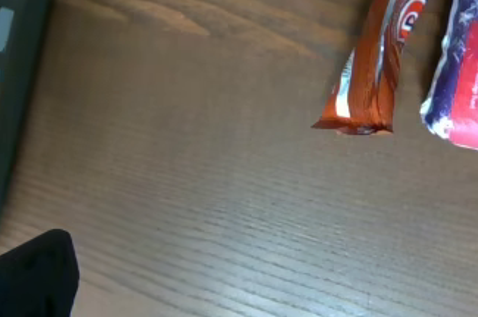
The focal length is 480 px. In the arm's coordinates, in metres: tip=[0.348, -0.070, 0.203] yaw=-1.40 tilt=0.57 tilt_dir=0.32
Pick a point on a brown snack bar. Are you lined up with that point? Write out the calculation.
Brown snack bar: at (400, 9)
Spot straight below the gripper: (331, 178)
Error right in the image ~ 0.042 m
Error up in the image ~ 0.103 m
Image right, in the arm's axes = (cos(yaw), sin(yaw)) = (cos(-1.40), sin(-1.40)) = (0.170, -0.985)
Image up, in the arm's axes = (-sin(yaw), cos(yaw)) = (0.985, 0.170)
Move = error right * image right + error up * image up = 0.042 * (0.170, -0.985) + 0.103 * (0.985, 0.170) = (0.109, -0.024) m
Goal = tip + move = (0.348, -0.070) + (0.109, -0.024) = (0.457, -0.094) m
Distance to move = sqrt(0.109**2 + (-0.024)**2) = 0.112 m
Lined up (within 0.02 m)? 0.112 >= 0.02, so no
